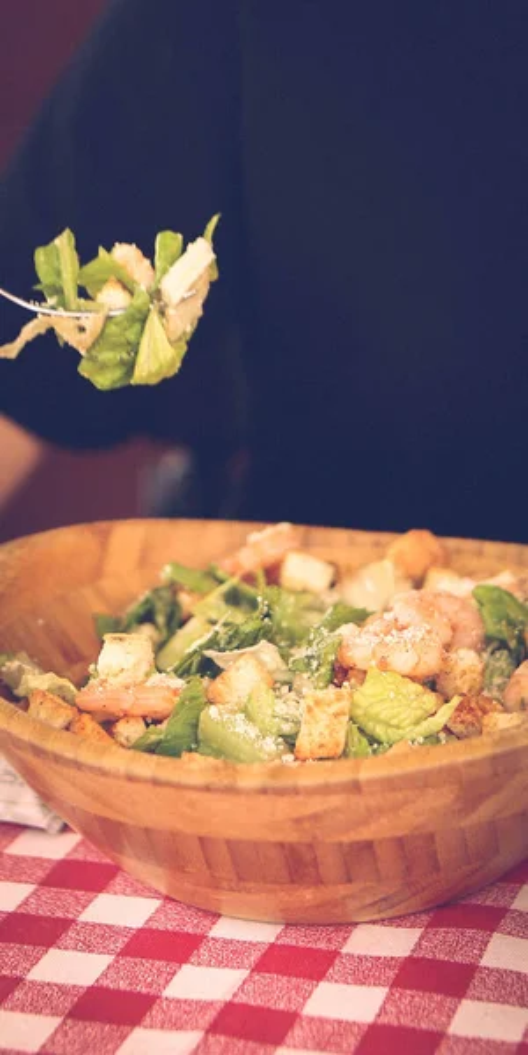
Side to side, the width of the crouton near x=324, y=725 is about 1.9 centimeters.
Relative to the camera, the romaine lettuce near x=398, y=707 sits at a depth of 80.7 centimeters.
A straight line from the romaine lettuce near x=398, y=707 to the crouton near x=324, y=725 would be 4.0 centimeters long.
In the real world, the longest dimension of the crouton near x=324, y=725 is about 3.0 centimeters.
